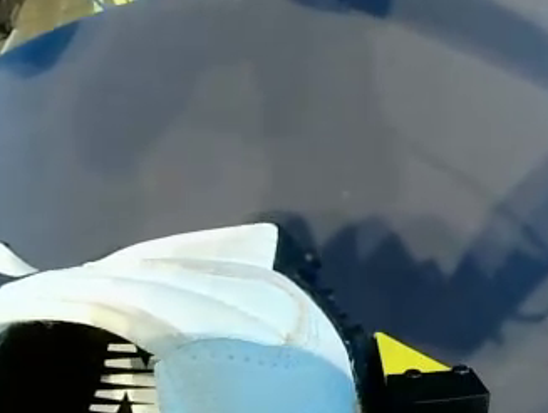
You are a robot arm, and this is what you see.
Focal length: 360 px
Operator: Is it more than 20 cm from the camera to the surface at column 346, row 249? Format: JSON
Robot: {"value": true}
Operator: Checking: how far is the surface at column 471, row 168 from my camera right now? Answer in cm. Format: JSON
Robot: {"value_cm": 31.7}
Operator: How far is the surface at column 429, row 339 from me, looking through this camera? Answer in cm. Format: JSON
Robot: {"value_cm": 30.1}
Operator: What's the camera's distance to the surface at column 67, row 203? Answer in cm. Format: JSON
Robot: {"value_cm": 36.2}
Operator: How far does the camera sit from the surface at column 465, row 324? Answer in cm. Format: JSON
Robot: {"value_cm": 29.8}
